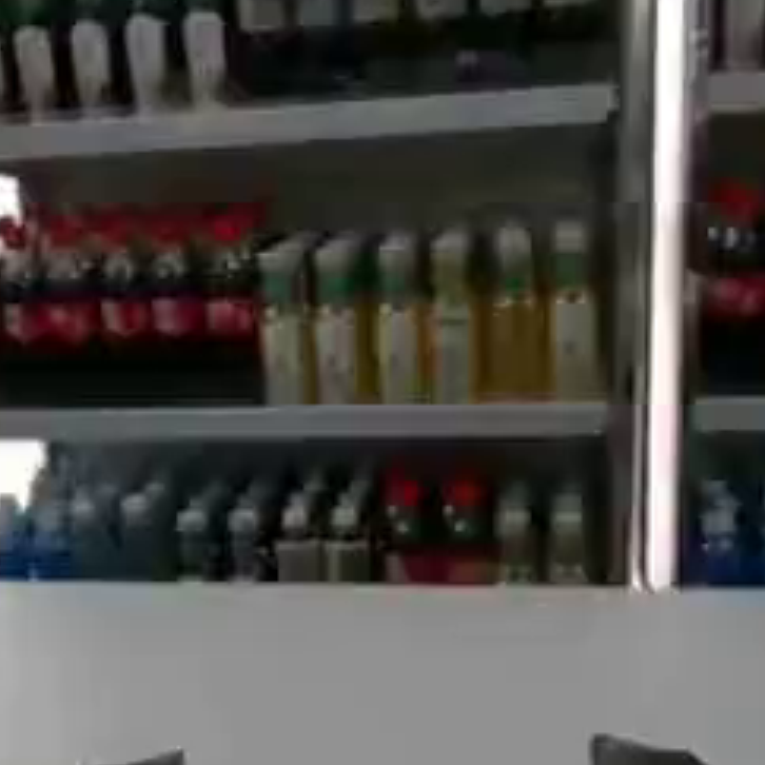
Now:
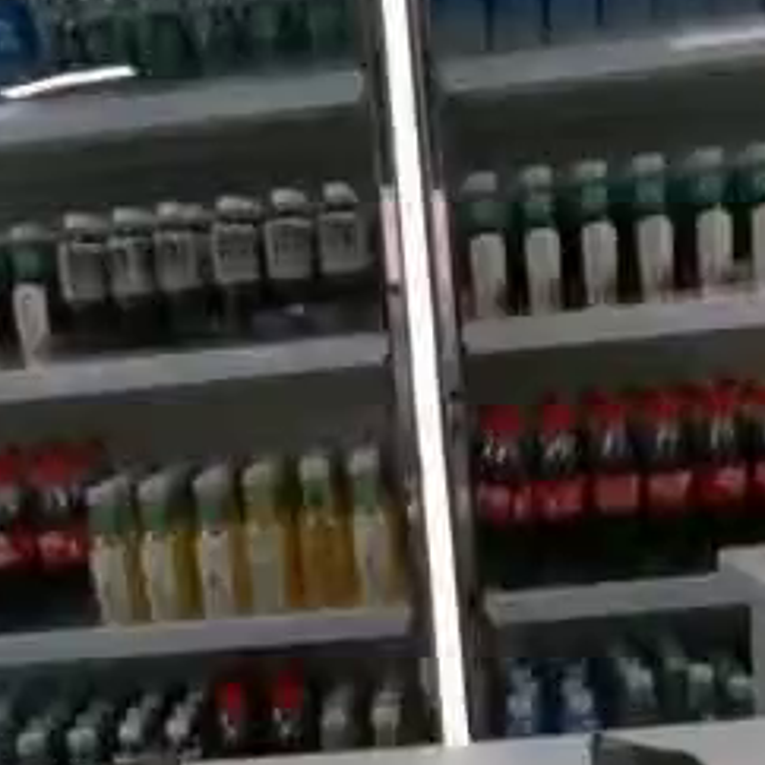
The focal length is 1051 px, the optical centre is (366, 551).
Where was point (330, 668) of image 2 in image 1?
[508, 462]
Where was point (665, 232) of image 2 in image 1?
out of view
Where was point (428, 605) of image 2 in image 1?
[635, 402]
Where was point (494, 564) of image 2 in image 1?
[713, 362]
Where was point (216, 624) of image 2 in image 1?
[393, 410]
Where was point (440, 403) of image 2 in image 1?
[670, 171]
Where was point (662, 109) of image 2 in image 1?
out of view
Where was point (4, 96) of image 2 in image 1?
out of view
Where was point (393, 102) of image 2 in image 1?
out of view
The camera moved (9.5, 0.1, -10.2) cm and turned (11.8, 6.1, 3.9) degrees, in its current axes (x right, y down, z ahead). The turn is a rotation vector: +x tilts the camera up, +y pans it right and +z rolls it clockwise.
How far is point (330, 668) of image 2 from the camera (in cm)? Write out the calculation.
In image 1: (508, 462)
Lens distortion: small
Without the rotation = (508, 462) rotated by (-11.8, -6.1, -3.9) degrees = (396, 674)
Parallax in x = 396 - 330 = 66 px
Pixels from centre = 396 - 366 = 30 px
Depth = (focal length × move right - pixels from centre × move ahead) / parallax = (1051 × 9.5 - 30 × (-10.2)) / 66 = (9984.5 - (-306)) / 66 = 10290.5 / 66 = 155.9 cm
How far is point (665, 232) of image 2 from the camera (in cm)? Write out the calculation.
In image 1: out of view, so can't triangulate
Depth ≈ 136.4 cm
